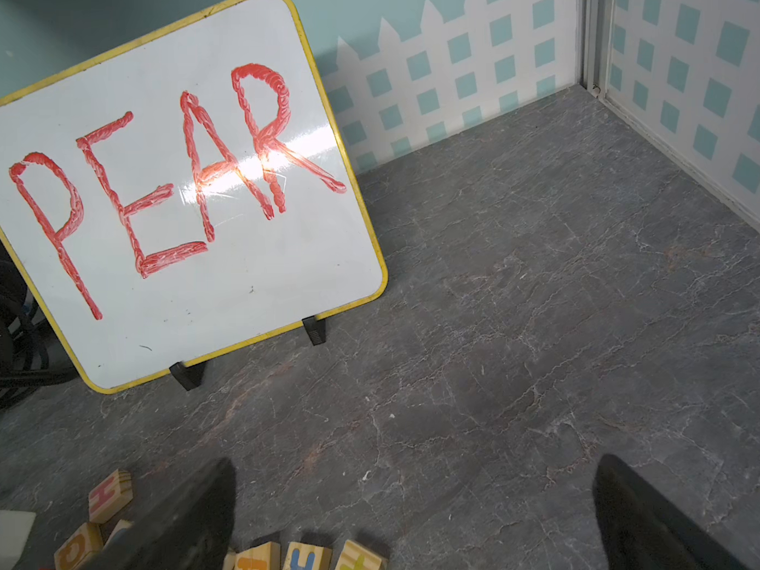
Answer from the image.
fingertip-to-cube near x=257, y=565 lateral offset ... 117 mm left
the whiteboard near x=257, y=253 sideways correction ... 162 mm left
the cube near x=257, y=565 depth (from camera) ... 270 mm
forward gripper travel left to the whiteboard ... 278 mm
